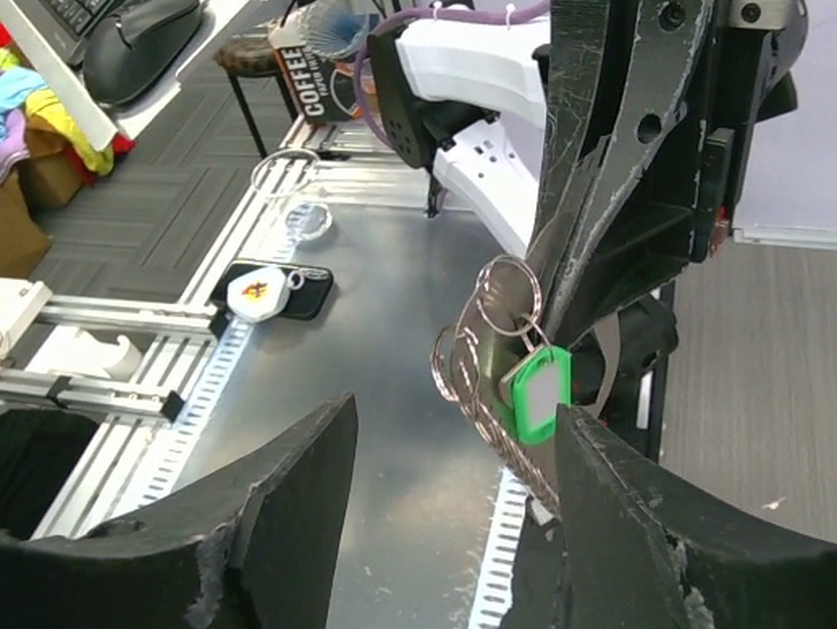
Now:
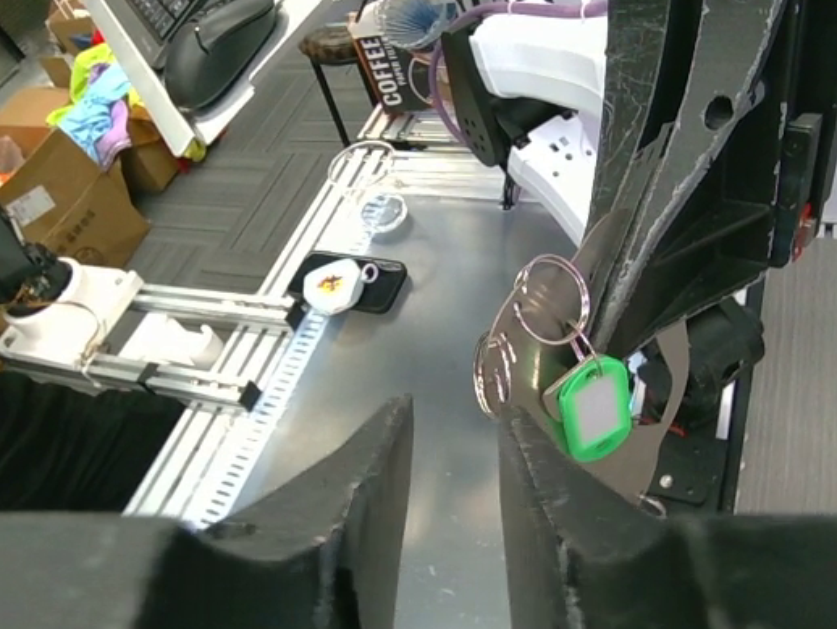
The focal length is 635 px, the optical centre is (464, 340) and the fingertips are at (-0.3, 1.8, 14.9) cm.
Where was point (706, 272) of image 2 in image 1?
[638, 268]
